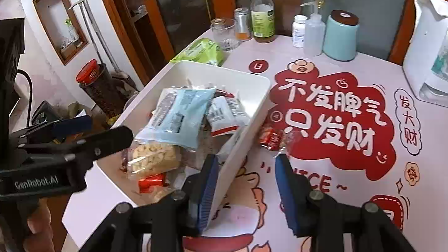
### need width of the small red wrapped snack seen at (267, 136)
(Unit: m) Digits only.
0.046

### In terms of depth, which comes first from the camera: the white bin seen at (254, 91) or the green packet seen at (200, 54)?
white bin

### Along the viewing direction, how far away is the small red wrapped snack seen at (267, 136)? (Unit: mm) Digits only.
346

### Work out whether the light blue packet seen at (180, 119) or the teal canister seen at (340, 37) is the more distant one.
teal canister

